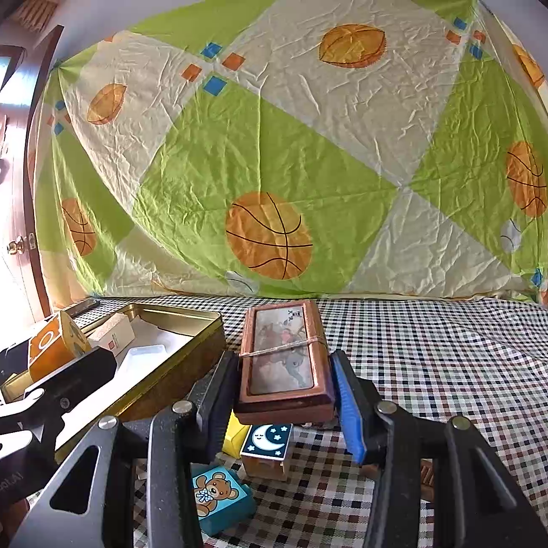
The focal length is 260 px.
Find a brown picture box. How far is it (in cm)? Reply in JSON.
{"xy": [287, 385], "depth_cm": 10.2}
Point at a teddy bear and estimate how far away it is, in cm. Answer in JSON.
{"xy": [217, 490], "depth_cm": 12.0}
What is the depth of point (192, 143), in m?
0.409
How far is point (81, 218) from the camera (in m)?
0.503
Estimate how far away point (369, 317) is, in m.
0.407
